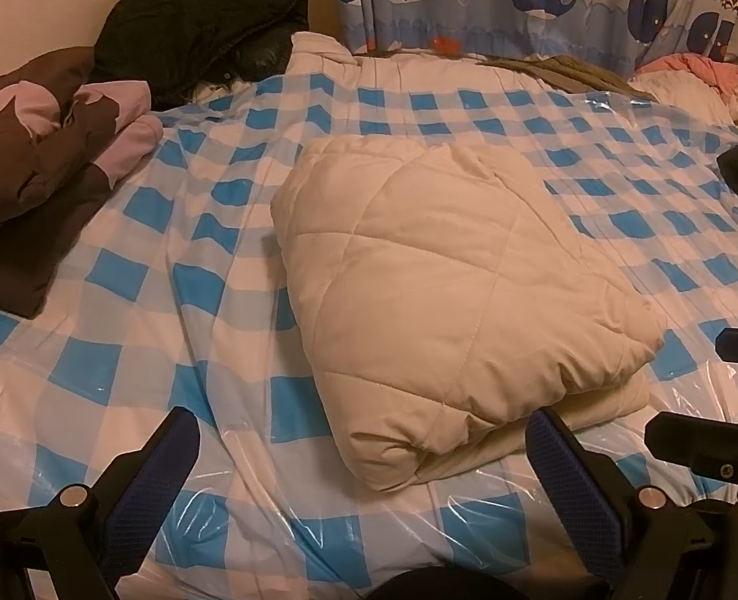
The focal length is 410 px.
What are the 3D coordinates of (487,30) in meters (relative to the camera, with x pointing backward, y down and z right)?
(-0.995, -0.804, 0.358)

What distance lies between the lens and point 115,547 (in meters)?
0.061

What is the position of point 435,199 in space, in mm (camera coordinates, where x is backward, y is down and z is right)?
(-281, -70, 47)

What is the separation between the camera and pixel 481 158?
338mm

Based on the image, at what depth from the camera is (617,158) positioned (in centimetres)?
64.8

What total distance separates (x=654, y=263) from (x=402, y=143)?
0.353m

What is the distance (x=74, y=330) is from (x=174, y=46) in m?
0.662

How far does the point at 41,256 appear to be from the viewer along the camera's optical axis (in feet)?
0.944

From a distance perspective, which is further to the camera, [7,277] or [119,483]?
[7,277]

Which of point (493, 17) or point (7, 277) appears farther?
point (493, 17)

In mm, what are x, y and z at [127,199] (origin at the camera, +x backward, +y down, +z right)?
(-406, -116, -279)

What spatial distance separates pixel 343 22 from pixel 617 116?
75.2 centimetres

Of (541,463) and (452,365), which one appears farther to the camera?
(452,365)

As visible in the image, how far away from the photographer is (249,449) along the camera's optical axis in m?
0.260

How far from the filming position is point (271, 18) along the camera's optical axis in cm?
76.3

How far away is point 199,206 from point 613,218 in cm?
56.5

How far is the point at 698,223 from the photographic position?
19.56 inches

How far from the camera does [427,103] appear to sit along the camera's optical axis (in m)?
0.780

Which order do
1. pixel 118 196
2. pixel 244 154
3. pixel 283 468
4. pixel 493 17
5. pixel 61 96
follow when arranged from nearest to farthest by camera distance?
pixel 283 468, pixel 61 96, pixel 118 196, pixel 244 154, pixel 493 17

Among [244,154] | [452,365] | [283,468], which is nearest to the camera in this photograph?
[452,365]

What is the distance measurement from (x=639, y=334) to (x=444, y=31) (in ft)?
3.640

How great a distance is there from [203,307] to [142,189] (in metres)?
0.205

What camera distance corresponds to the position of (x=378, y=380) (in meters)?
0.212
